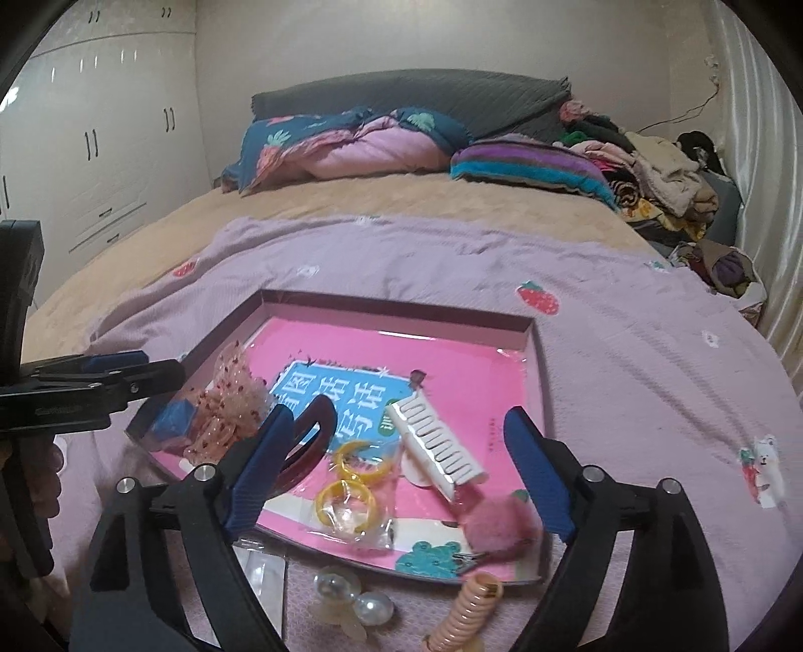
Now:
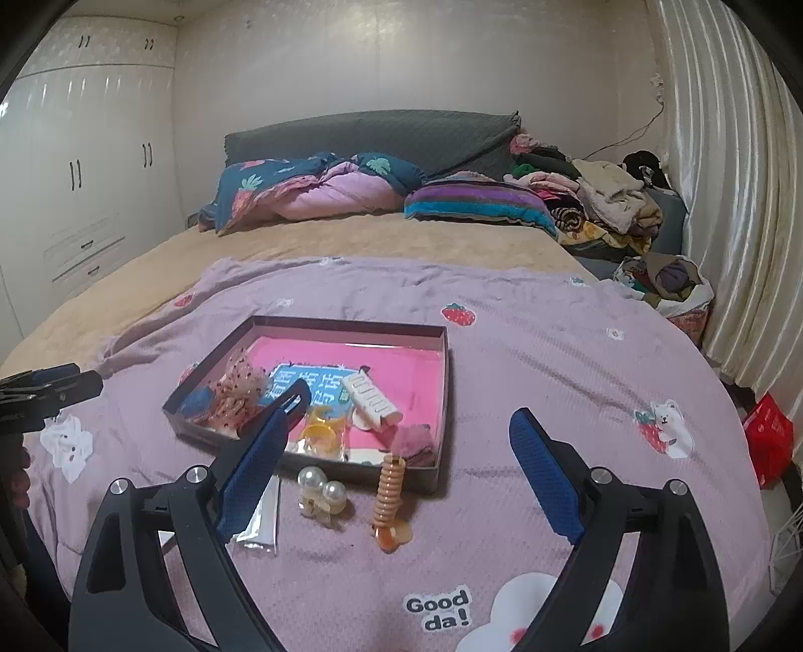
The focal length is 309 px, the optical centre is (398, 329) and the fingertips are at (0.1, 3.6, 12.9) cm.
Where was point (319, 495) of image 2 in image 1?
[348, 612]
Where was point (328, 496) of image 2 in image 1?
[364, 617]
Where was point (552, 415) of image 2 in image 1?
[666, 455]
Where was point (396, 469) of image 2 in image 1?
[485, 596]
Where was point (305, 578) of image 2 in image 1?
out of view
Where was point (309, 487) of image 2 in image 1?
[333, 602]
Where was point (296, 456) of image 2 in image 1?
[313, 539]
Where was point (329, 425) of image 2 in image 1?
[365, 482]
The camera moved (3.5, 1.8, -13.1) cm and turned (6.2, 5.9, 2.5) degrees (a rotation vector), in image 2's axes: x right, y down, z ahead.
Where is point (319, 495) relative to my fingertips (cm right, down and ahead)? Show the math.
In image 1: (348, 612)
Lens distortion: too large to triangulate
Estimated depth: about 21.4 cm
Right of the camera: about -6.3 cm
Down from the camera: about 13.2 cm
Offset = (right, down, depth) - fingertips = (-6.3, 13.2, 21.4) - (0.1, 3.6, 12.9) = (-6.4, 9.6, 8.5) cm
Between the fingers? no
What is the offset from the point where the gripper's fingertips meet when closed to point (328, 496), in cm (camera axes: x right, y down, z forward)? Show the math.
In image 1: (364, 617)
Lens distortion: too large to triangulate
Estimated depth: about 21.4 cm
Right of the camera: about -5.6 cm
Down from the camera: about 13.2 cm
Offset = (right, down, depth) - fingertips = (-5.6, 13.2, 21.4) - (0.1, 3.6, 12.9) = (-5.7, 9.6, 8.5) cm
Between the fingers? no
